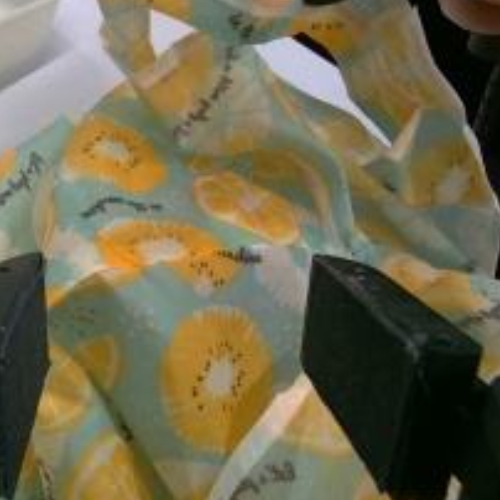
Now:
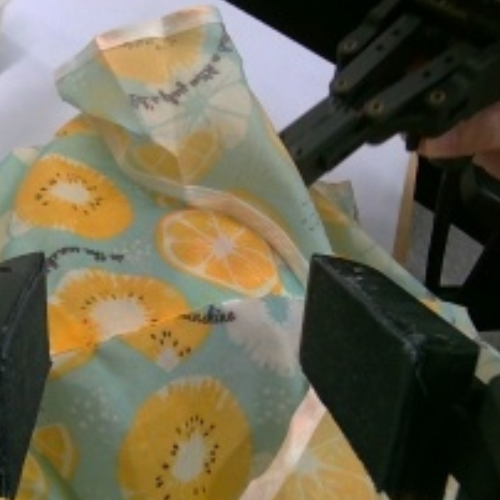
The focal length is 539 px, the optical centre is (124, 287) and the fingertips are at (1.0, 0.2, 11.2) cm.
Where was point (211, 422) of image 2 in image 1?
[238, 350]
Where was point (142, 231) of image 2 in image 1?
[177, 185]
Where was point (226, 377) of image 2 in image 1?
[252, 312]
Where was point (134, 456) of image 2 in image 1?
[175, 365]
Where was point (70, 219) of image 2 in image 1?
[113, 173]
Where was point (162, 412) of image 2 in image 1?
[197, 331]
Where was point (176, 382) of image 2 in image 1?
[210, 308]
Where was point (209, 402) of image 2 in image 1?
[237, 332]
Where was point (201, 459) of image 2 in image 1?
[229, 381]
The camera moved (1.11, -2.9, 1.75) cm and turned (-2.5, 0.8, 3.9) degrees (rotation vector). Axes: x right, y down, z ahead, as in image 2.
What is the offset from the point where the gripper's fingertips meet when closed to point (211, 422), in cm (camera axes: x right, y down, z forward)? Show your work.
In image 1: (238, 350)
Lens distortion: small
With the camera's turn undone = (238, 350) rotated by (2.5, -0.8, -3.9) degrees = (233, 319)
Shift in y = 319 − 422 = -103 px
Pixels from centre = 319 − 287 = 32 px
Depth = (focal length × move down − pixels from centre × move ahead) / shift = (539 × (-2.9) − 32 × 1.75) / (-103) = (-1563.1 − 56) / (-103) = -1619.1 / (-103) = 15.7 cm
Right of the camera = (x − centre x) × depth / focal length = (211 − 124) × 15.7 / 539 = 2.5 cm
Down from the camera = (y − centre y) × depth / focal length = (422 − 287) × 15.7 / 539 = 3.9 cm
From the fingertips = (right, down, depth) − fingertips = (2.5, 3.9, 15.7) − (1.0, 0.2, 11.2) = (1.5, 3.7, 4.5) cm
If I closed now, would that point be between the fingertips? no
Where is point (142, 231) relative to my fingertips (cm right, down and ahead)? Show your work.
In image 1: (177, 185)
Lens distortion: small
With the camera's turn undone = (177, 185) rotated by (2.5, -0.8, -3.9) degrees = (162, 157)
Shift in y = 157 − 231 = -74 px
Pixels from centre = 157 − 287 = -130 px
Depth = (focal length × move down − pixels from centre × move ahead) / shift = (539 × (-2.9) − (-130) × 1.75) / (-74) = (-1563.1 − (-227.5)) / (-74) = -1335.6 / (-74) = 18.0 cm
Right of the camera = (x − centre x) × depth / focal length = (142 − 124) × 18.0 / 539 = 0.6 cm
Down from the camera = (y − centre y) × depth / focal length = (231 − 287) × 18.0 / 539 = -1.9 cm
From the fingertips = (right, down, depth) − fingertips = (0.6, -1.9, 18.0) − (1.0, 0.2, 11.2) = (-0.4, -2.1, 6.8) cm
If I closed now, would that point be between the fingertips? no
